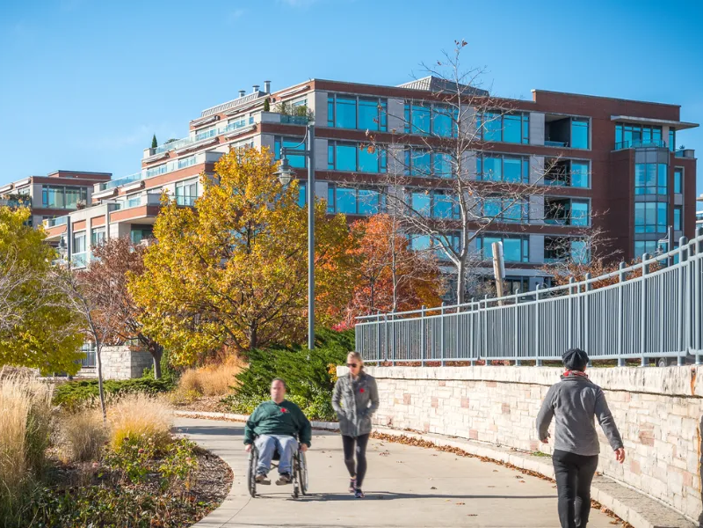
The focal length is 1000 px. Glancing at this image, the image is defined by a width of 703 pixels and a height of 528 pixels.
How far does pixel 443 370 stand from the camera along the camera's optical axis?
1905 centimetres

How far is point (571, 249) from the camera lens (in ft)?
198

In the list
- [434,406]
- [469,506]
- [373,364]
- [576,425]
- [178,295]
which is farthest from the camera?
[178,295]

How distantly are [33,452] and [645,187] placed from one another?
6343cm

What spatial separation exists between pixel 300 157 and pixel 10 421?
5312 cm

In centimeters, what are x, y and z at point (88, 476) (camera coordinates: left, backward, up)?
(345, -1296, -278)

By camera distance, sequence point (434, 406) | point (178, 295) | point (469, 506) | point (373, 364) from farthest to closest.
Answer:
point (178, 295) > point (373, 364) > point (434, 406) > point (469, 506)

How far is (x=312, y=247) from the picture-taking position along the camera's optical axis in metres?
24.8

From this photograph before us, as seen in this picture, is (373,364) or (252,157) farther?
(252,157)

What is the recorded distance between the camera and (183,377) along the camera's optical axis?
116ft

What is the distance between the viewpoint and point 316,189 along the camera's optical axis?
61.8 meters

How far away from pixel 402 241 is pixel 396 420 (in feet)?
68.2

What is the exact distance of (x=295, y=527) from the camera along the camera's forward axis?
9650mm

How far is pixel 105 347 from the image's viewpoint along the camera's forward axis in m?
57.1

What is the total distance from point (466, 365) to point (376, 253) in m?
22.9

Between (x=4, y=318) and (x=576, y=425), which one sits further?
(x=4, y=318)

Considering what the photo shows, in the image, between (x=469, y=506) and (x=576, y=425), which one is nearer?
(x=576, y=425)

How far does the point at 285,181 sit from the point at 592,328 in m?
12.2

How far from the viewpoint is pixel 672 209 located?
7161 centimetres

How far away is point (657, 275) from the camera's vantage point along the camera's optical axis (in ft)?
36.7

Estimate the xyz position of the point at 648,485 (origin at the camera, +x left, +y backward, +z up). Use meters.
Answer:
(-3.11, -10.80, -2.33)

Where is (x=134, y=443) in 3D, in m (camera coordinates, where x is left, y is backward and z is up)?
(3.33, -15.21, -2.74)

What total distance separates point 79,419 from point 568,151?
58.6 meters
